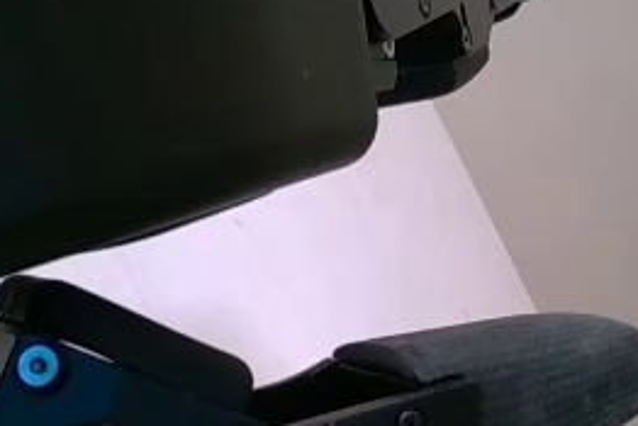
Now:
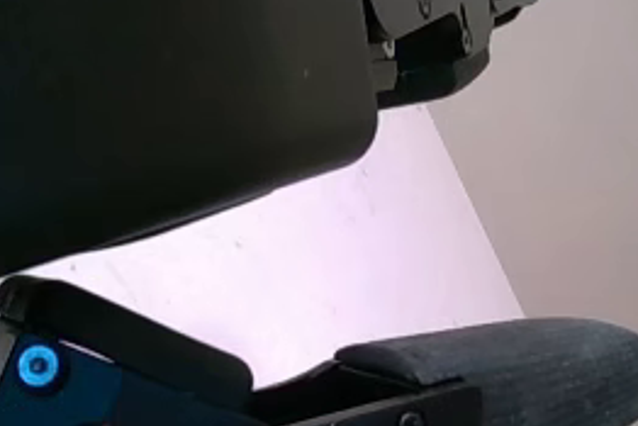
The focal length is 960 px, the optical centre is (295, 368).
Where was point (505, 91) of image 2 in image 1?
[509, 77]
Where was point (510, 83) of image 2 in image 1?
[514, 70]
